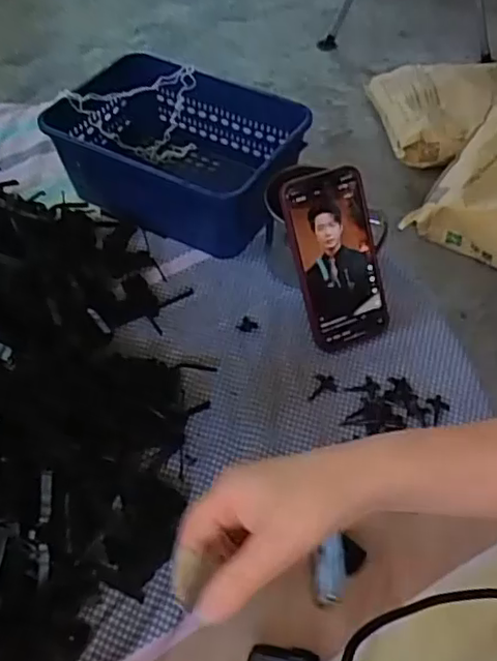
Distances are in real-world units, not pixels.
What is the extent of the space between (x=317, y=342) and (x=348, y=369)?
40 millimetres

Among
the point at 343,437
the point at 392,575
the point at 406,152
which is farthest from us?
the point at 406,152

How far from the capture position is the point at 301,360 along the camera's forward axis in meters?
0.62

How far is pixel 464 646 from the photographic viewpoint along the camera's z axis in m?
0.47

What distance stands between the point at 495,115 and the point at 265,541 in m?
1.83

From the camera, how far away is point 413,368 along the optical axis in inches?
24.18

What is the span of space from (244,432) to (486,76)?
2119mm

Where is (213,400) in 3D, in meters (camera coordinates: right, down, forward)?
(-0.031, 0.063, 0.597)

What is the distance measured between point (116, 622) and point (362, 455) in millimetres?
254

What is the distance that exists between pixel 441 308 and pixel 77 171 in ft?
4.09

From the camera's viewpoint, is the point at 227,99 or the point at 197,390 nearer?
the point at 197,390

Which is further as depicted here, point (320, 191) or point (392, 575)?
point (320, 191)

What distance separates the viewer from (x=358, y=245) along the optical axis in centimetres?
61.4

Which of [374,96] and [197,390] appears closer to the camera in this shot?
[197,390]

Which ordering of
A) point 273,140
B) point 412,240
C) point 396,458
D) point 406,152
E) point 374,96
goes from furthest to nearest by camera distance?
point 374,96 > point 406,152 > point 412,240 > point 273,140 > point 396,458

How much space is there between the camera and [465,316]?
174.5cm

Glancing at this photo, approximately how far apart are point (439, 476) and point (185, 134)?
24.05 inches

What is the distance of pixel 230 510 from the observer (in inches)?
14.36

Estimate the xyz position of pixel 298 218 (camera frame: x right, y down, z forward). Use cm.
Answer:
(4.5, -10.0, 59.3)

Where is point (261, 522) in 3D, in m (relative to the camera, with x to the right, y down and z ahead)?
(0.007, 0.102, 0.352)

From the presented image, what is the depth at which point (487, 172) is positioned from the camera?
182.1 centimetres

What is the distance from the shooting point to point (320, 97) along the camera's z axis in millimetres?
2573

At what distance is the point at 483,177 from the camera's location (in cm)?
181.0
